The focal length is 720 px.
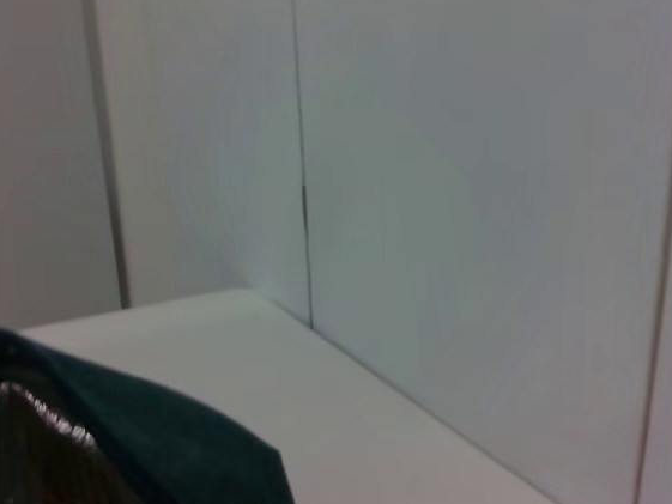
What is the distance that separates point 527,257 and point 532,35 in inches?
5.07

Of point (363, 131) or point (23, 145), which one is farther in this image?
point (23, 145)

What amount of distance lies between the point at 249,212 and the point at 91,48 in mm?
728

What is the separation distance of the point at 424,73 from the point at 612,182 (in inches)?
6.49

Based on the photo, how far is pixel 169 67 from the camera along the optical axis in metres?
0.976

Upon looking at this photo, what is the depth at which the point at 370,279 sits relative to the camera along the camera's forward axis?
0.606m

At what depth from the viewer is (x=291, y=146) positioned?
68.9cm

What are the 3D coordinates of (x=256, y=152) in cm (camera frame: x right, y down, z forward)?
(-8.4, -10.5, 76.4)

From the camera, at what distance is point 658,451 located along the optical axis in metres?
0.384

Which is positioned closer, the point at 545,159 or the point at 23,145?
the point at 545,159

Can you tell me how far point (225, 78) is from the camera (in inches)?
31.53

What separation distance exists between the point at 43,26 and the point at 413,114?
106.4 cm

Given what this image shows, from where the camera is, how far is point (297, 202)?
2.326 feet

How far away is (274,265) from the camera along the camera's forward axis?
783mm

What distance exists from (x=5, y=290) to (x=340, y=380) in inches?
40.00

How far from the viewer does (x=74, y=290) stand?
59.52 inches

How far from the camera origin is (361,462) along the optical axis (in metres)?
0.569

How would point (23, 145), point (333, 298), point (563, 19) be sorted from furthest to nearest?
point (23, 145) → point (333, 298) → point (563, 19)

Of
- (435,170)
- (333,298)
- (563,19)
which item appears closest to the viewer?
(563,19)

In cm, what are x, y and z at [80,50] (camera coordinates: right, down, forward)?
(-48.1, -38.0, 136.9)

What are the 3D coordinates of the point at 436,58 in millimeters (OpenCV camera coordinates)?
(66, -127, 475)

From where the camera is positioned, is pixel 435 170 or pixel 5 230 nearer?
pixel 435 170

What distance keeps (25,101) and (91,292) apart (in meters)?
0.409
